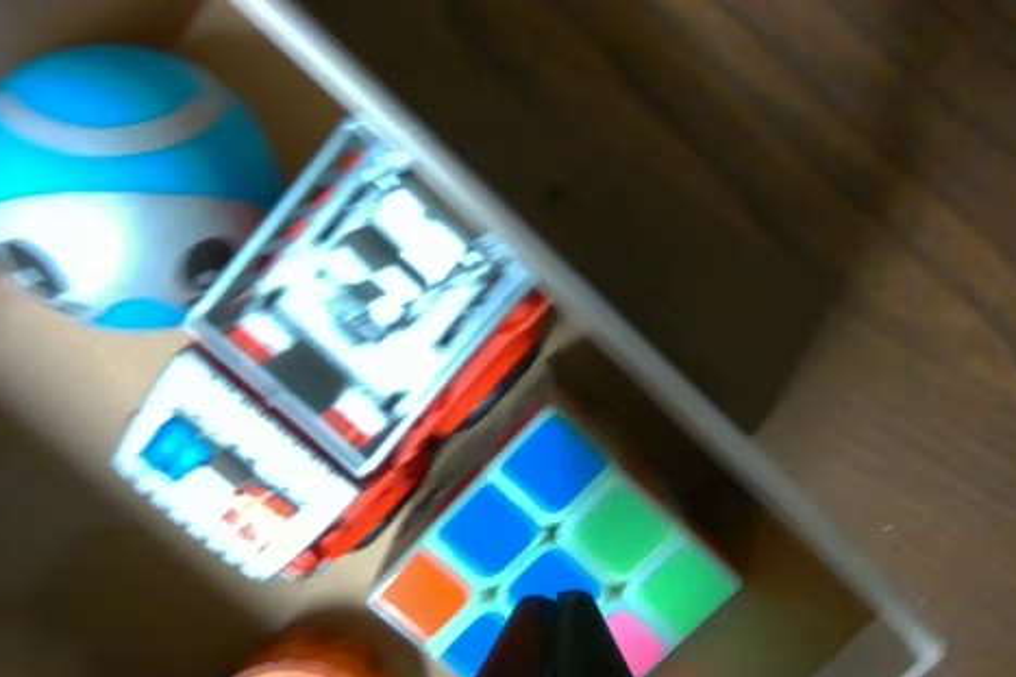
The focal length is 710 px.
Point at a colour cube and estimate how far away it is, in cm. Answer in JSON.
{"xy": [549, 530], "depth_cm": 14.2}
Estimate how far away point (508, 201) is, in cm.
18.6
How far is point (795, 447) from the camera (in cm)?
20.0
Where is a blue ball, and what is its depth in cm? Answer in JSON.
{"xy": [118, 177], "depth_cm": 13.1}
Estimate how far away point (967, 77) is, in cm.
18.0
